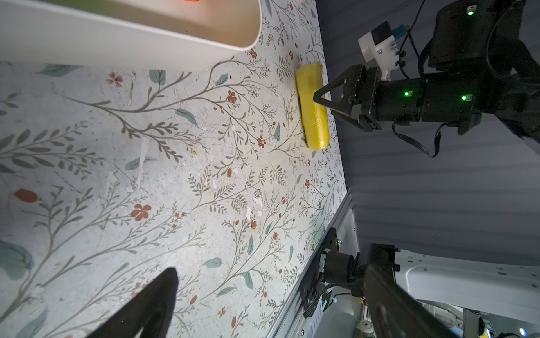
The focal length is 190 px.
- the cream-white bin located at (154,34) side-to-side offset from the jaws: left by 6.4 cm
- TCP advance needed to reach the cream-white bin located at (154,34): 6.4 cm
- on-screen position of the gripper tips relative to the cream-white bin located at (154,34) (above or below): below
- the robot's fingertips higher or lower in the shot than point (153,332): higher
